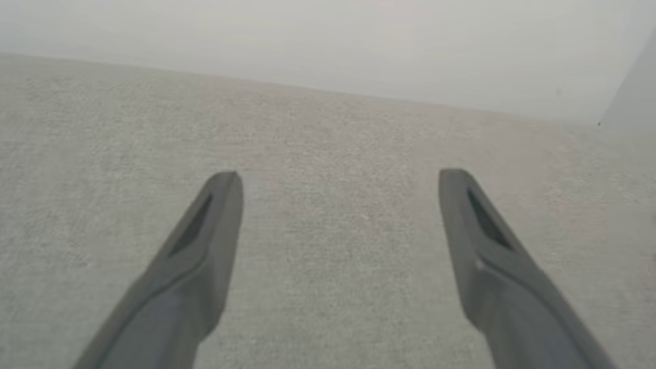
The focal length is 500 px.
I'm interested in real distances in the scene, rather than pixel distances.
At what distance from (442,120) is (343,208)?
0.163 metres

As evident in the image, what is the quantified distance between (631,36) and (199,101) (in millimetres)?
652

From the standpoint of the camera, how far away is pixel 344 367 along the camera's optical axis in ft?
0.684

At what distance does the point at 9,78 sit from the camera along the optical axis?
13.03 inches

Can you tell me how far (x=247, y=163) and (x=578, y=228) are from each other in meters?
0.210

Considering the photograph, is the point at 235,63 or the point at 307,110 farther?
the point at 235,63

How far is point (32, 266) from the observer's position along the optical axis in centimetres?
21.5

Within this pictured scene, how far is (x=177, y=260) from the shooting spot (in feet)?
0.270

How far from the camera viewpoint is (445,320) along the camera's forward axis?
235 millimetres

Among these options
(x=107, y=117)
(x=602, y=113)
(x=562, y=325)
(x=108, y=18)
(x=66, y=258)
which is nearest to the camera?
(x=562, y=325)

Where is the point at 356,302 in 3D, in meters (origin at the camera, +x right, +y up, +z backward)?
(0.013, -0.051, -0.232)

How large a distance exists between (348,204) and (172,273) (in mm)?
205

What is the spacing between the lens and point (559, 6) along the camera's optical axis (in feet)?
2.049

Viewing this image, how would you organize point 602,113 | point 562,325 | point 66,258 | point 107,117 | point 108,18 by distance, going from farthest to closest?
point 602,113
point 108,18
point 107,117
point 66,258
point 562,325

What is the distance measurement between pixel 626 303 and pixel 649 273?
0.041 m

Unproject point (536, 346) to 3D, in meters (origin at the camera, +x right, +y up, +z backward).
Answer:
(0.028, -0.022, -0.070)

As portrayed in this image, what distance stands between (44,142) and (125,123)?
4.5 centimetres

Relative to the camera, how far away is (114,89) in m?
0.343

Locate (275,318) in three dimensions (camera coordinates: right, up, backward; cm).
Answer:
(-2.1, -5.4, -21.7)

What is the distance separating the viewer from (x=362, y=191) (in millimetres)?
295

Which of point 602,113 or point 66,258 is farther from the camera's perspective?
point 602,113

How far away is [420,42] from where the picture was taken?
0.625m

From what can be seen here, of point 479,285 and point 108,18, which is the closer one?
point 479,285
